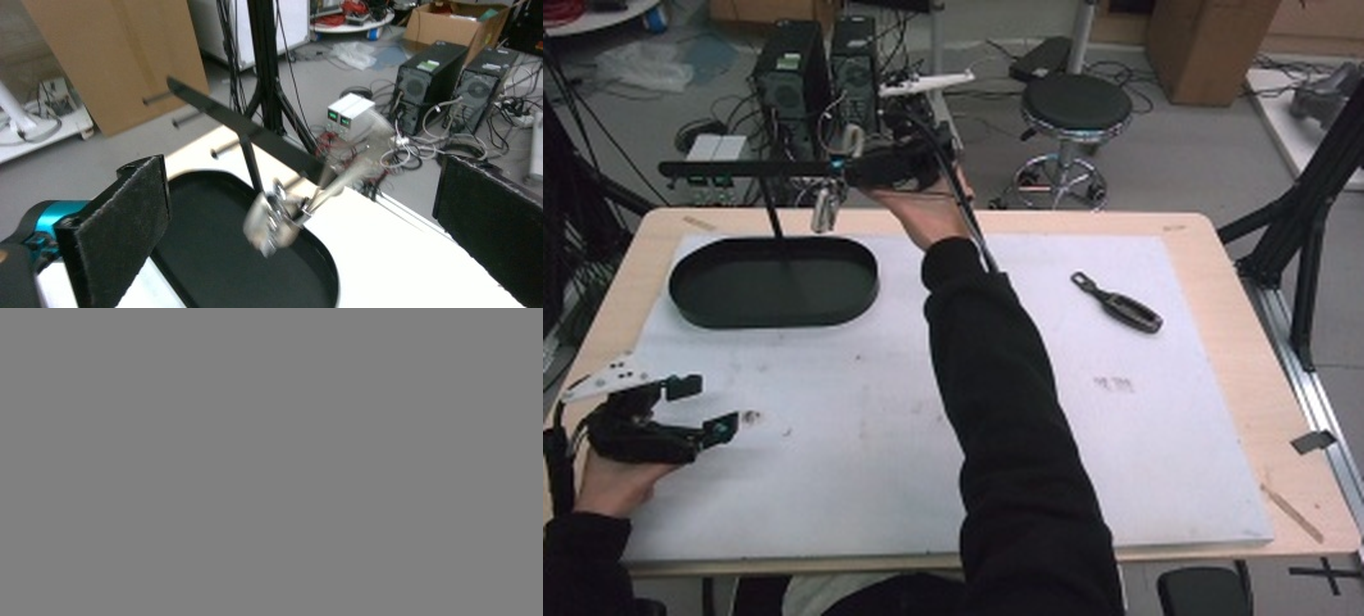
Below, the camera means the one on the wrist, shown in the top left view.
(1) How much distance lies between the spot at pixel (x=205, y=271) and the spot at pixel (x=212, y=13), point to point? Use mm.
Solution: 2058 mm.
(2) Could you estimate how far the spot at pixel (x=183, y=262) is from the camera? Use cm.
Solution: 35.2 cm.
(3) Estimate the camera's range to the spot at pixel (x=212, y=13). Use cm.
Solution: 200.3 cm.
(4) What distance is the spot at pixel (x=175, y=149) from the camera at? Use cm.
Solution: 157.1 cm.
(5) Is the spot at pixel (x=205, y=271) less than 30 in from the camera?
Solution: Yes.
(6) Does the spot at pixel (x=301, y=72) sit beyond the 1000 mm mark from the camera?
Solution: Yes.
